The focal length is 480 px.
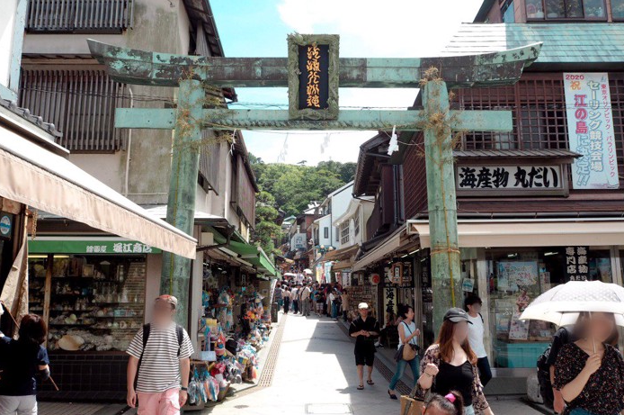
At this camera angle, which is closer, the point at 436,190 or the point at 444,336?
the point at 444,336

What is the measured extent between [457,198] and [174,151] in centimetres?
639

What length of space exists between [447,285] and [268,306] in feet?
59.1

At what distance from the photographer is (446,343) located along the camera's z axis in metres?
4.34

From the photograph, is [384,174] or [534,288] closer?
[534,288]

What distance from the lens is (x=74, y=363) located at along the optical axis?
930 centimetres

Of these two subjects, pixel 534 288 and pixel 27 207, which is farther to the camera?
pixel 534 288

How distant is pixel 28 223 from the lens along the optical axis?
20.5 feet

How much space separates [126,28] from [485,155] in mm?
8616

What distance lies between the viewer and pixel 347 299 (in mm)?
26391

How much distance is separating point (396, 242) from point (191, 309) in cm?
453

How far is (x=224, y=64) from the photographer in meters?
8.61

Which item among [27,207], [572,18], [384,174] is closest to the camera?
[27,207]

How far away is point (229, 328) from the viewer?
47.6ft

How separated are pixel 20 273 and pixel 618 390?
6238mm

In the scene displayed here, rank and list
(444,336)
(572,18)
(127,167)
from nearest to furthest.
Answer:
(444,336) → (127,167) → (572,18)

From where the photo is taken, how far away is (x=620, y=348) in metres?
10.2

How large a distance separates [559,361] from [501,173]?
7604mm

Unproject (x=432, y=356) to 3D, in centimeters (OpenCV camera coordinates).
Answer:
(110, 135, 436)

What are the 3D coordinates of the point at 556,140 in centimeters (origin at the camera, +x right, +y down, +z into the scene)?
(574, -157, 1130)

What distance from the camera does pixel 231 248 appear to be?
12250 mm

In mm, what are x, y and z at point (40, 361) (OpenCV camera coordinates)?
(-2880, 1634, 5102)

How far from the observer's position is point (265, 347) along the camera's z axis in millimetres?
16641
